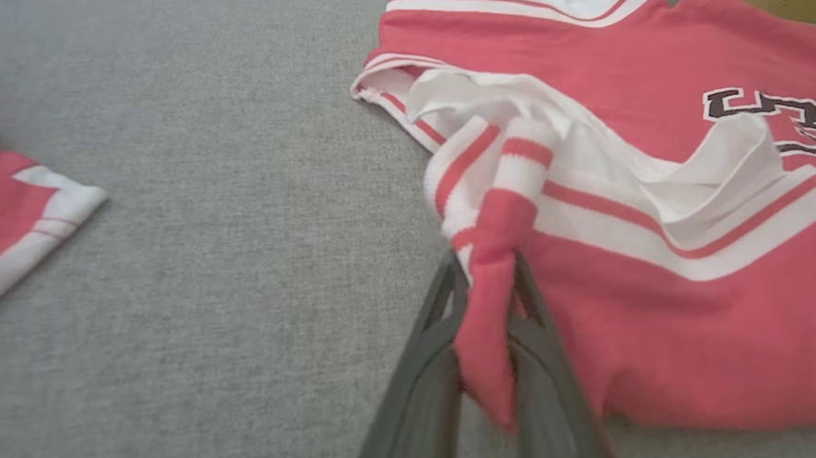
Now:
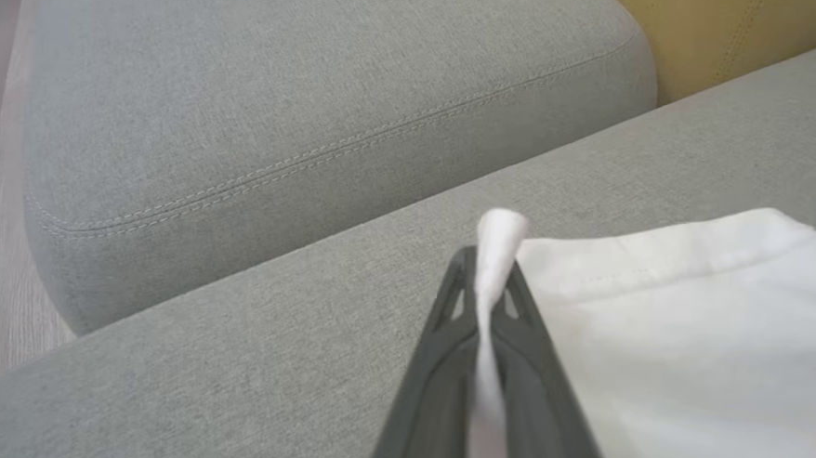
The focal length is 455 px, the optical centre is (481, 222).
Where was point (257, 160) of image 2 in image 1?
out of view
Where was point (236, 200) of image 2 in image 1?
out of view
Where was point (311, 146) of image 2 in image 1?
out of view
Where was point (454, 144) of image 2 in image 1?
hidden
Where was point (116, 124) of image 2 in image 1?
out of view
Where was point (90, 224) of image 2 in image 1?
out of view
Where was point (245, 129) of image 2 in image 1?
out of view
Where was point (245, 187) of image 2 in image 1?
out of view
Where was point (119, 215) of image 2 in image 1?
out of view
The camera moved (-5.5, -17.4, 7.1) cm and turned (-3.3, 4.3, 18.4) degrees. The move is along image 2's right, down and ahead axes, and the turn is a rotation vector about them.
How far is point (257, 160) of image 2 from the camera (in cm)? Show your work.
Match in image 1: out of view, so can't triangulate
Depth: about 30.5 cm
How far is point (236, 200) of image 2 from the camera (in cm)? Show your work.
Match in image 1: out of view, so can't triangulate
Depth: about 29.9 cm
